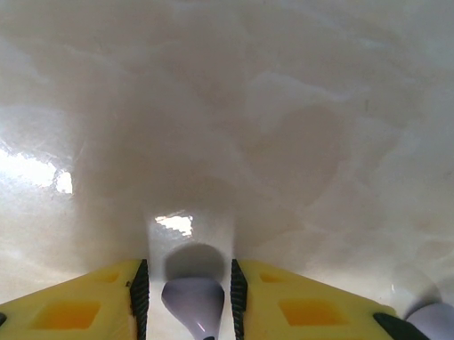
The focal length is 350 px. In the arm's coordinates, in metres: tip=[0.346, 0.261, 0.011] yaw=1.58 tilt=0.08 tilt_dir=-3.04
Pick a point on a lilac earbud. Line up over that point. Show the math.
Lilac earbud: at (193, 303)
Going straight down, the gripper lands at: (191, 276)
Gap right in the picture ≈ 0.000 m
Gap up in the picture ≈ -0.004 m
Picture right, in the arm's axes = (cos(yaw), sin(yaw)) = (cos(1.58), sin(1.58)) = (-0.009, 1.000)
Picture up, in the arm's axes = (-sin(yaw), cos(yaw)) = (-1.000, -0.009)
Move = gap right × picture right + gap up × picture up = 0.000 × (-0.009, 1.000) + (-0.004) × (-1.000, -0.009) = (0.004, 0.000) m
New position = tip + move = (0.346, 0.261) + (0.004, 0.000) = (0.350, 0.261) m
Length of the move = √(0.004² + 0.000²) = 0.004 m
Lined up before the move (within 0.02 m)? 0.004 < 0.02, so yes
